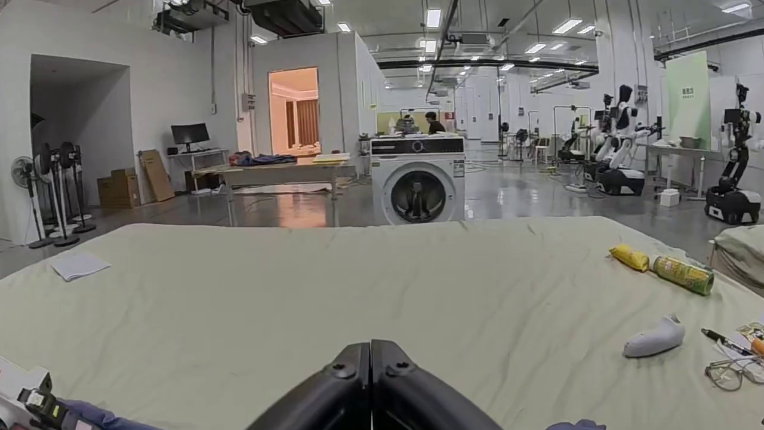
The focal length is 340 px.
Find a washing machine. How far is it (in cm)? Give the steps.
Location: (418, 169)
Opposite edges: (371, 180), (464, 178)
Span in the image = sqrt((464 - 371)^2 + (180 - 178)^2) = 93 px
Physical span ≈ 58.2 cm
Distance from the camera = focal length * physical span / span in the image = 340 * 58.2 / 93 = 212.8 cm
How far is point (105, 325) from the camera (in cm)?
49.4
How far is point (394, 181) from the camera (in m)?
2.12
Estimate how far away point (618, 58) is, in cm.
540.2
